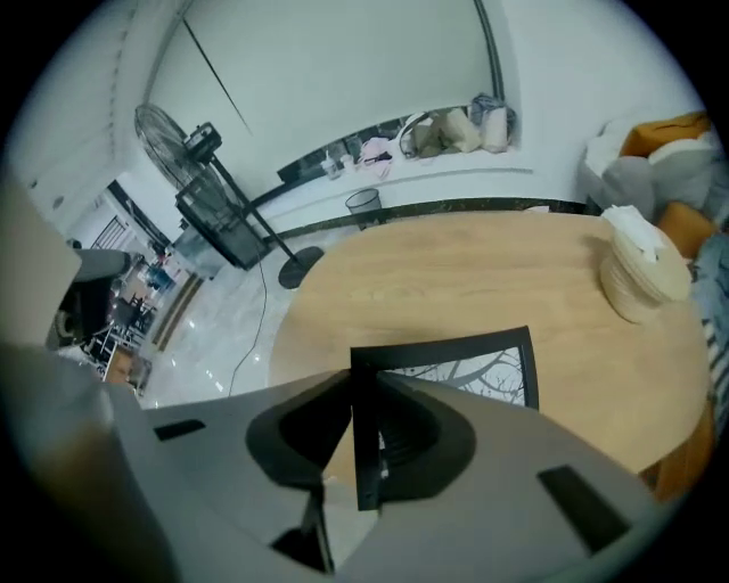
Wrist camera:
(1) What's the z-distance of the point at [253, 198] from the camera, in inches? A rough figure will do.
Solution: Around 60 inches
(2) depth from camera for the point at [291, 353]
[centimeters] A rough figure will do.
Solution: Around 29 centimeters
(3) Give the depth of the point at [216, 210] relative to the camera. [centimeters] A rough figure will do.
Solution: Around 123 centimeters
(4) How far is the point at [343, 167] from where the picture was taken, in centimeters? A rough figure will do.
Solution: Around 109 centimeters
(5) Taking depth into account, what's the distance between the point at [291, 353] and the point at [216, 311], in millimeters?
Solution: Around 1823 millimeters
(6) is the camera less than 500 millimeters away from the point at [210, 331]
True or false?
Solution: False
